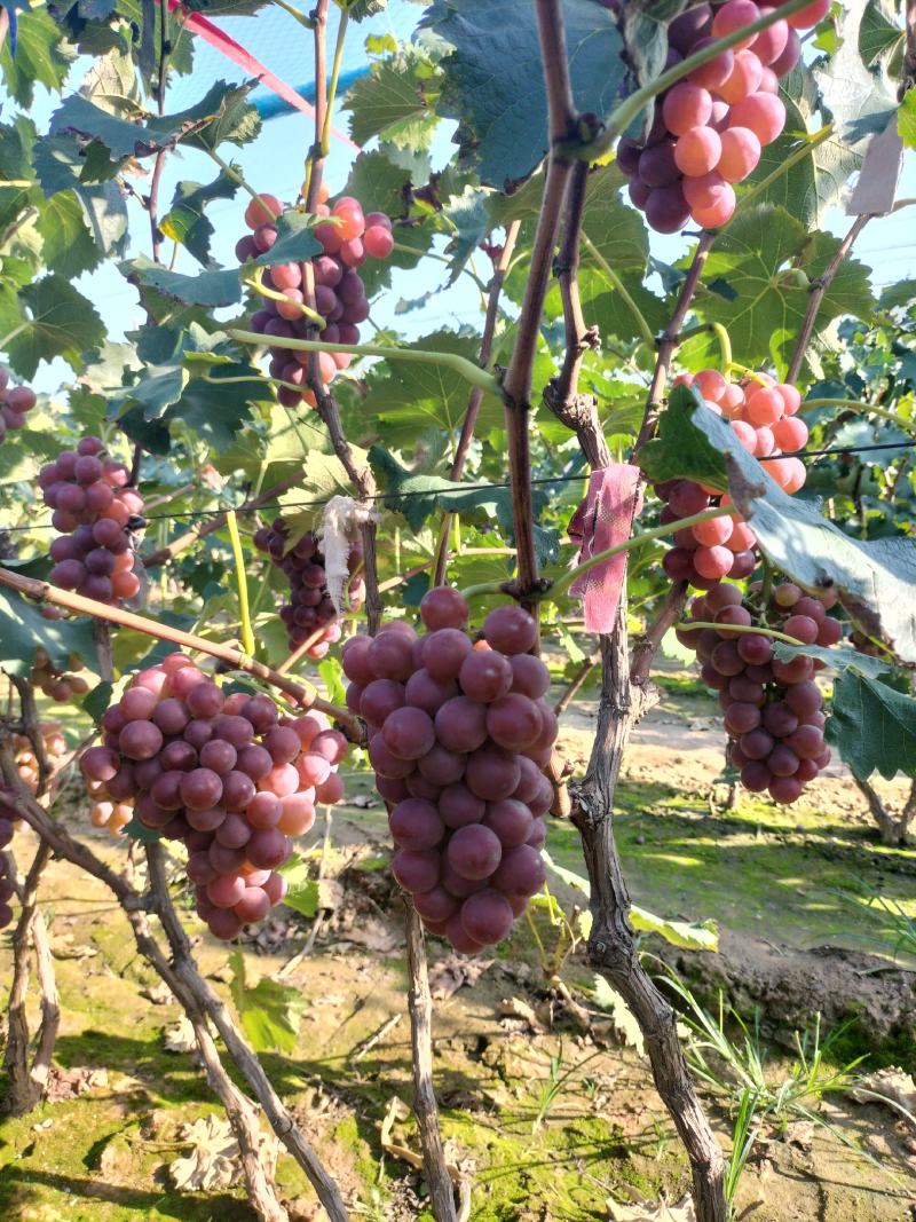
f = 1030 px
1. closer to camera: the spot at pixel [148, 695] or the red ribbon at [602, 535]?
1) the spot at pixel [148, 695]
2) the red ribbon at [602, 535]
2)
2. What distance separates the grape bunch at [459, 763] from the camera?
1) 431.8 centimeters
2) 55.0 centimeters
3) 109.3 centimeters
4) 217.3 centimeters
2)
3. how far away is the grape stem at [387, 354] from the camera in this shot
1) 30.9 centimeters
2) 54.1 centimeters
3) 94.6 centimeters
2)
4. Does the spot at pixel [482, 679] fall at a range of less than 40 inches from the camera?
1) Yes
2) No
1)
